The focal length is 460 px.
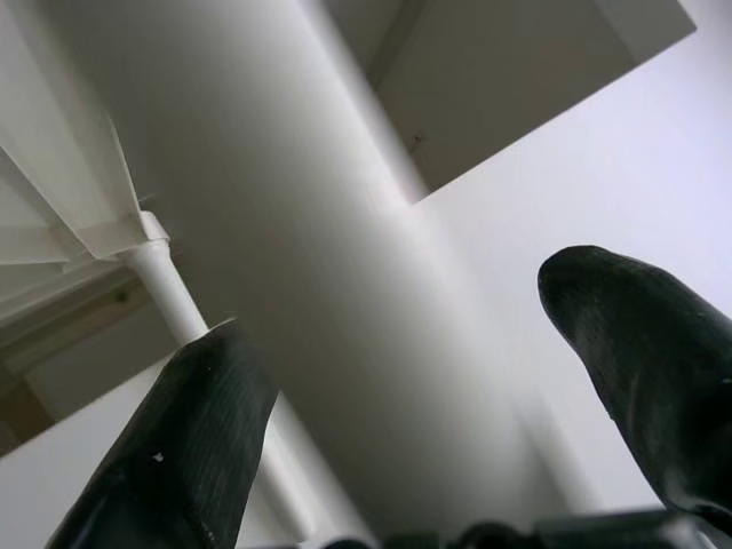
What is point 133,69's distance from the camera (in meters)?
0.071

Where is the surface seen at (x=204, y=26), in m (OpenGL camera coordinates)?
(-0.023, 0.034, -0.065)

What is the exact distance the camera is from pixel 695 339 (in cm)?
6.7

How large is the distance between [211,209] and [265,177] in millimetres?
11

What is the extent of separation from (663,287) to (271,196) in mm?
65

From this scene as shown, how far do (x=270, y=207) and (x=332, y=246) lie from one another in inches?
0.41

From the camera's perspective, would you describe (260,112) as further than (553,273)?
No

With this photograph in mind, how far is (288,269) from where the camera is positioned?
0.067 metres

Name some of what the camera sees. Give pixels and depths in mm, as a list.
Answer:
- thick leg (309,263): 67 mm

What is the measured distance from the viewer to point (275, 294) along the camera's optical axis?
2.69 inches

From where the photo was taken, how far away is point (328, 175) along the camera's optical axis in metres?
0.066

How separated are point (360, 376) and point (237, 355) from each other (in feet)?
0.077

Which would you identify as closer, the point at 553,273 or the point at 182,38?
the point at 182,38

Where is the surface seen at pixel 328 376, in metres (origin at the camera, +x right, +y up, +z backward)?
(-0.005, -0.016, -0.068)

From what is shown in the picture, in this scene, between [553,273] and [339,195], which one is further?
[553,273]

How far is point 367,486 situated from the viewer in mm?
69

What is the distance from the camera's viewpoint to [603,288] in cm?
7.7

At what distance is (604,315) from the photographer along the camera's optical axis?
78 mm
